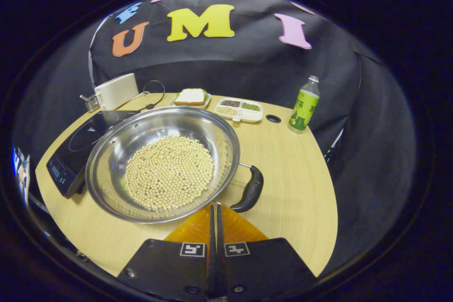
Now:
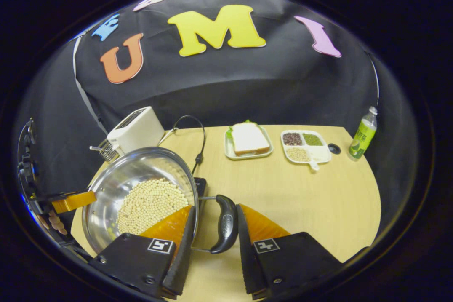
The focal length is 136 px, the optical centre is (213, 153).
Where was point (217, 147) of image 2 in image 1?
[167, 102]
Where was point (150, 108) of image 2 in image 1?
[132, 74]
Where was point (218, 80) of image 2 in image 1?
[188, 59]
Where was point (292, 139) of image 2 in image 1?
[230, 103]
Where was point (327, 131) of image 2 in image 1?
[275, 107]
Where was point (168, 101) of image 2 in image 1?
[148, 72]
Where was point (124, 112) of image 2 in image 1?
[114, 77]
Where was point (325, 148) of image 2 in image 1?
[260, 113]
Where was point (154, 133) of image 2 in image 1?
[129, 92]
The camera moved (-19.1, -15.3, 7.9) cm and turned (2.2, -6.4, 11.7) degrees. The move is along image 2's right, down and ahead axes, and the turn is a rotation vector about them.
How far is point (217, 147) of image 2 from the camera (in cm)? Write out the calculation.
Same point in image 1: (167, 102)
Lens distortion: too large to triangulate
Estimated depth ≈ 45.7 cm
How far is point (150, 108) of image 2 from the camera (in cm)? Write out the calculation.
Same point in image 1: (132, 74)
Lens distortion: too large to triangulate
Estimated depth ≈ 48.8 cm
